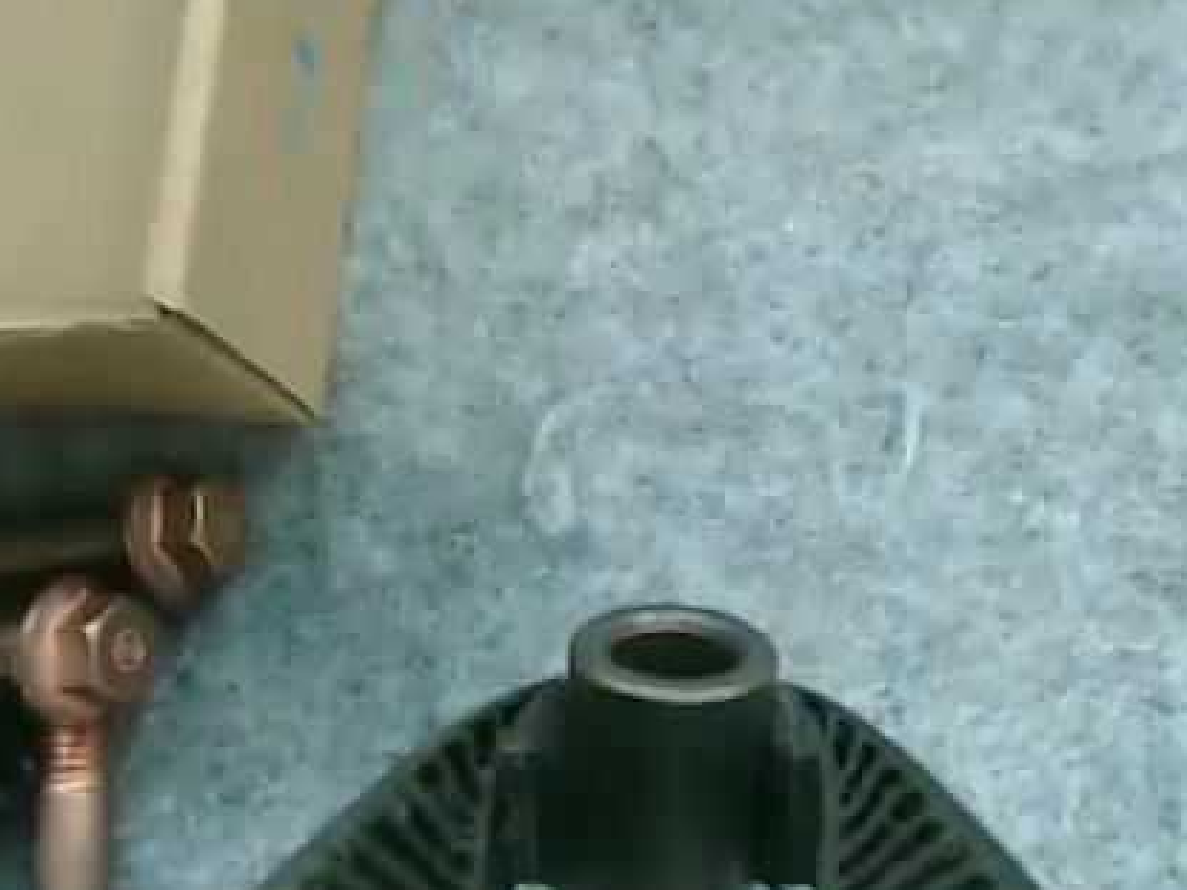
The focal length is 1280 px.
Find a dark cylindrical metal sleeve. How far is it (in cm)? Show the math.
Pixel: (660, 714)
Endpoints: (552, 822), (754, 822)
Span in the image = 754 - 552 = 202 px
True span ≈ 1.8 cm
Depth = focal length · true span / span in the image = 1280 · 1.8 / 202 = 11.4 cm
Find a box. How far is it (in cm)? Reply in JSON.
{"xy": [84, 9], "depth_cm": 20.9}
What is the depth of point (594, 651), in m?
0.115
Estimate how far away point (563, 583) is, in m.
0.191
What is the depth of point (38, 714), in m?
0.171
